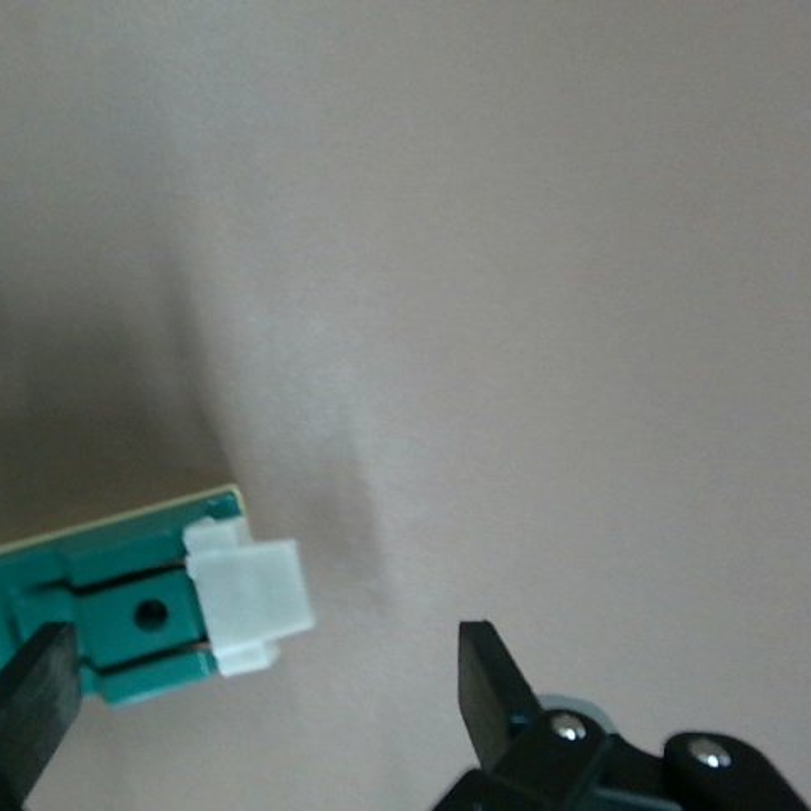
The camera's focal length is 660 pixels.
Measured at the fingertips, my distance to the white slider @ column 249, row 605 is 1cm.
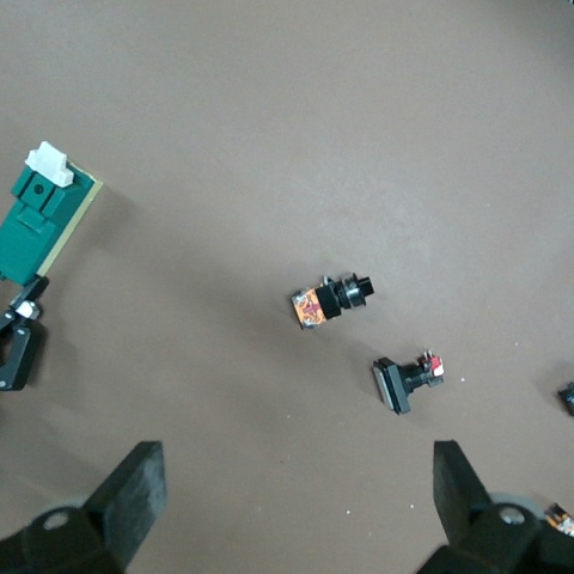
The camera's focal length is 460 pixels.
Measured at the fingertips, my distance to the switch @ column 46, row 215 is 36cm.
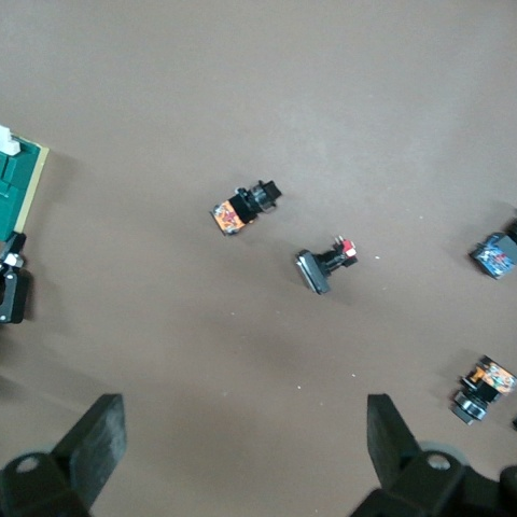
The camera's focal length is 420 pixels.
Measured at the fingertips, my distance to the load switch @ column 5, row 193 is 45cm.
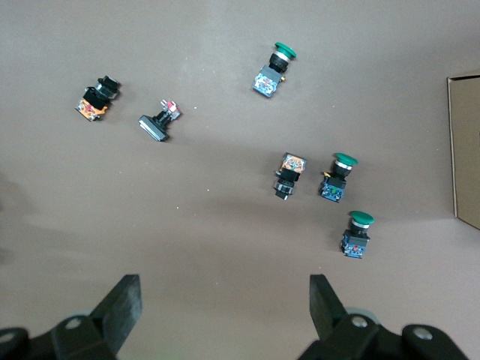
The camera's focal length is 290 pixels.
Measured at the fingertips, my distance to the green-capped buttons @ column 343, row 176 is 37cm.
